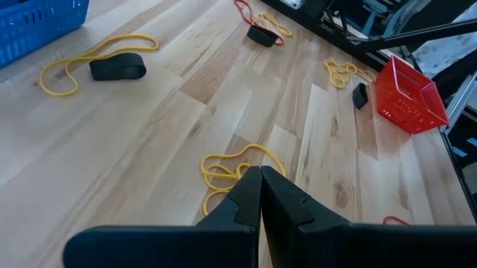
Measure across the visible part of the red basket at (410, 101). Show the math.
Actual size ≈ 15.4 cm
Opposite edges: (377, 77), (445, 124)
Size in the image = √((445 − 377)² + (124 − 77)²) = 83 px
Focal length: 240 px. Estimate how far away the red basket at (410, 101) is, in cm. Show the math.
Distance from the camera = focal length × actual size ÷ size in the image = 240 × 15.4 ÷ 83 = 44.5 cm
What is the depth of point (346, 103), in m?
0.430
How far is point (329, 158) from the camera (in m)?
0.325
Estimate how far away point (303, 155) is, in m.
0.309
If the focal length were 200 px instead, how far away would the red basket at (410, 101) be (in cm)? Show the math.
Distance from the camera = focal length × actual size ÷ size in the image = 200 × 15.4 ÷ 83 = 37.1 cm
